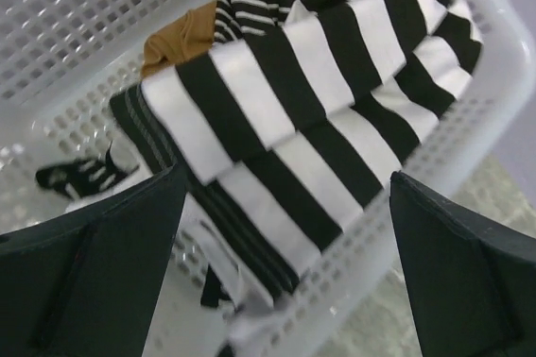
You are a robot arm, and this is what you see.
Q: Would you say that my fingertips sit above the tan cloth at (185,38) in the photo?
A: no
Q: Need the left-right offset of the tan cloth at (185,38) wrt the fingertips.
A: left 8.1 centimeters
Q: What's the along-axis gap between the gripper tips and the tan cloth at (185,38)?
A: roughly 14.5 centimeters
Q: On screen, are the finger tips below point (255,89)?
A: yes
